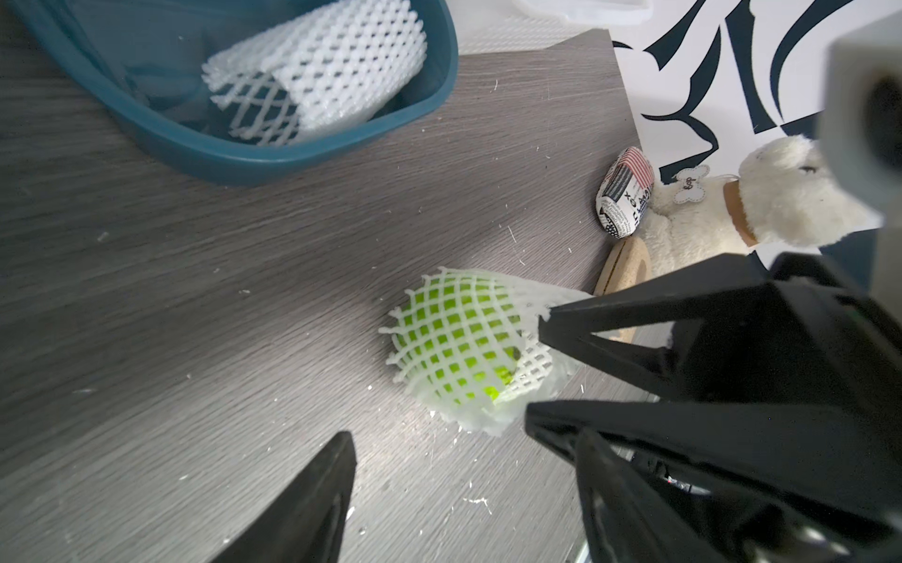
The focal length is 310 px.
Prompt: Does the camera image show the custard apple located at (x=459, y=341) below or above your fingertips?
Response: above

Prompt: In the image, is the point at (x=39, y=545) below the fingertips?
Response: yes

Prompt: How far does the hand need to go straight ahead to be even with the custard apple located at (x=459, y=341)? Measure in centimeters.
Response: 6

